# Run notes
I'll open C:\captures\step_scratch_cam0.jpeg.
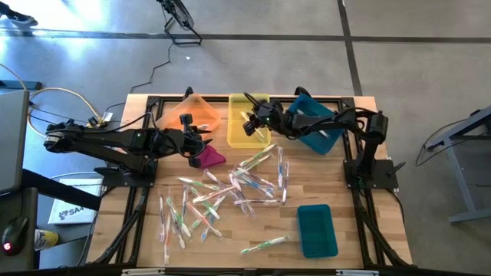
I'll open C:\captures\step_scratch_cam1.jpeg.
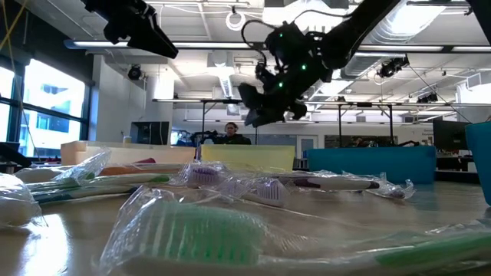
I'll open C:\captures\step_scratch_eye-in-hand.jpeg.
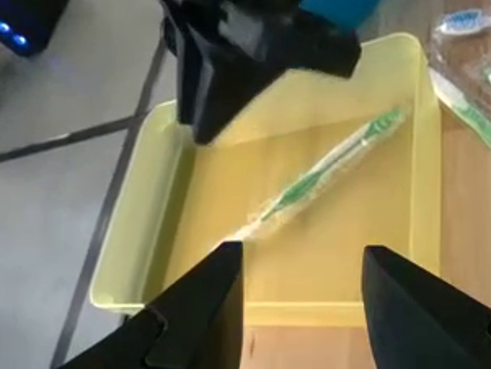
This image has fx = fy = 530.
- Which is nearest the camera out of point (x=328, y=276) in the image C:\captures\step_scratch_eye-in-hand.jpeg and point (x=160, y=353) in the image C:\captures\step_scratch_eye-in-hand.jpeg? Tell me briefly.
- I'd say point (x=160, y=353) in the image C:\captures\step_scratch_eye-in-hand.jpeg.
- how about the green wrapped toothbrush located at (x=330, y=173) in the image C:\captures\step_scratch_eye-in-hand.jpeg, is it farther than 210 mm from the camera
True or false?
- true
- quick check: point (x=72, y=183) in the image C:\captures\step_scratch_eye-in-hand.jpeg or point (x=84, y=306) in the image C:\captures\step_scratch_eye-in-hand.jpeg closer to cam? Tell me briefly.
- Point (x=84, y=306) in the image C:\captures\step_scratch_eye-in-hand.jpeg, it seems.
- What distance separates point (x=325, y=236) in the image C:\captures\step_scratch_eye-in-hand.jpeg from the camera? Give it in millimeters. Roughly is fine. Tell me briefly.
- That's 399 mm.
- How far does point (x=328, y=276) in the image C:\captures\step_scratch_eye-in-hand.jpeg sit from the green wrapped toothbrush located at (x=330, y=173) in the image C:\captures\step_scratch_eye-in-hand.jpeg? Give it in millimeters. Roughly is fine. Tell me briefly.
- They're about 83 mm apart.
